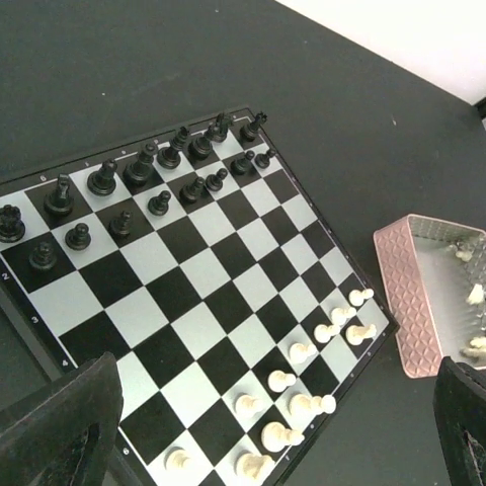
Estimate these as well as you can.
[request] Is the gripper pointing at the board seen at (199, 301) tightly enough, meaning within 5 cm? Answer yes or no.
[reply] no
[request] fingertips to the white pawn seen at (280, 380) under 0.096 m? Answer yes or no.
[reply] no
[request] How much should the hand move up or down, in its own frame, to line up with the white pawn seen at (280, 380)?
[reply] 15.1 cm down
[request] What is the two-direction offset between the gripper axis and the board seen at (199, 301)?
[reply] 6.2 cm left, then 9.6 cm down
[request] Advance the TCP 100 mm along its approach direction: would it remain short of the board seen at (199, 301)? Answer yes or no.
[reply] yes
